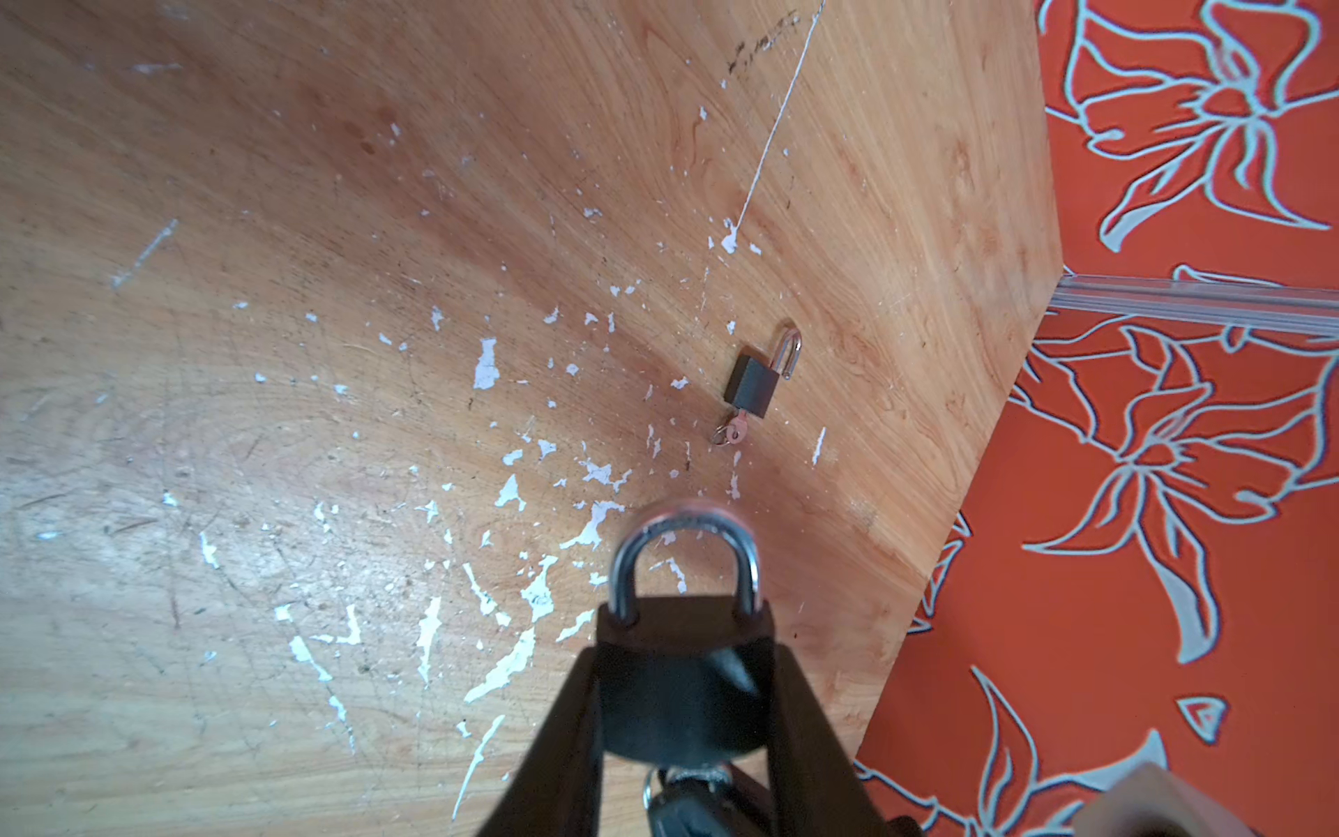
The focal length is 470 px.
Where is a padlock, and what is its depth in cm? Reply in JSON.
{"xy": [685, 652], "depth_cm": 8.0}
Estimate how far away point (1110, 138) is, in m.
0.50
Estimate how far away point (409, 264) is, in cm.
16.4
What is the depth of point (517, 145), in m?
0.18
